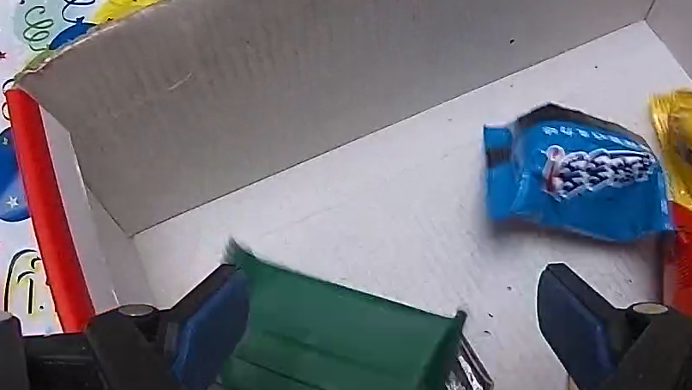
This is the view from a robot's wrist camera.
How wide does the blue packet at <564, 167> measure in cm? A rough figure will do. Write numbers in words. four centimetres
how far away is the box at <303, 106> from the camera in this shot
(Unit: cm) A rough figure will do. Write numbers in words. twenty-four centimetres
